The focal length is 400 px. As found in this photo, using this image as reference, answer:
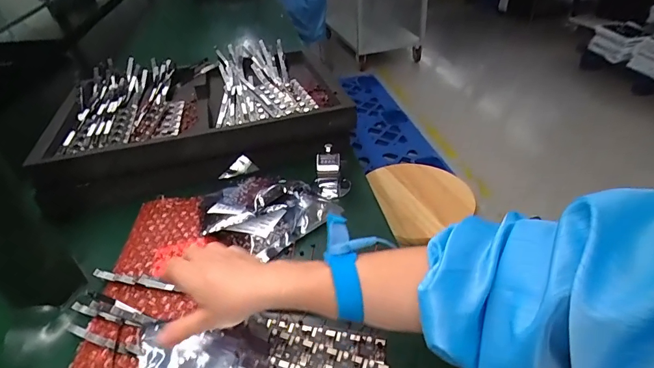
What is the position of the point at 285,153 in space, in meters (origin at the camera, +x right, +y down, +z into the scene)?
(-0.058, -0.042, 0.561)

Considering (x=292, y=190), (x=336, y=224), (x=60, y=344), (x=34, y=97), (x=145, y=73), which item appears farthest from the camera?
(x=34, y=97)

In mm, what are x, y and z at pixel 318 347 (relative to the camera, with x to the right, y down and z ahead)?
(-8, 141, 345)

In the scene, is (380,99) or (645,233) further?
(380,99)

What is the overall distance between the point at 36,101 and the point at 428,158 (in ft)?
4.78

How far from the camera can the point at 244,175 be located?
0.55 meters

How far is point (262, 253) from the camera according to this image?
0.43 meters

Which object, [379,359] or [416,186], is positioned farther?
[416,186]

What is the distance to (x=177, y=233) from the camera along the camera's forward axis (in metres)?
0.48

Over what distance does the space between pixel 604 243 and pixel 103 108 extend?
67.5 cm

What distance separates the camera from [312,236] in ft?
1.50

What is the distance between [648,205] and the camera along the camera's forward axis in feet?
0.72

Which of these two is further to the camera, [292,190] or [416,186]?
[416,186]

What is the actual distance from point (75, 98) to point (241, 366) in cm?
54.5

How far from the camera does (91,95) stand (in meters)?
0.67

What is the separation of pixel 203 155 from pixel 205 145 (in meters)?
0.02

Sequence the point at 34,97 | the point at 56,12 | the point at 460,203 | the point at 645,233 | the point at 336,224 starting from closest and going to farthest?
1. the point at 645,233
2. the point at 336,224
3. the point at 460,203
4. the point at 34,97
5. the point at 56,12

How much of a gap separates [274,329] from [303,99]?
1.173ft

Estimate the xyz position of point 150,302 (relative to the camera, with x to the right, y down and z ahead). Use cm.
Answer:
(-17.7, 11.9, 40.1)

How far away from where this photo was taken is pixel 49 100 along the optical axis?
4.102ft

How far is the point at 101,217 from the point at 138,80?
0.32 metres

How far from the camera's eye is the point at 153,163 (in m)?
0.53

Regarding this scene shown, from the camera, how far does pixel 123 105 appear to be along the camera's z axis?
2.143ft
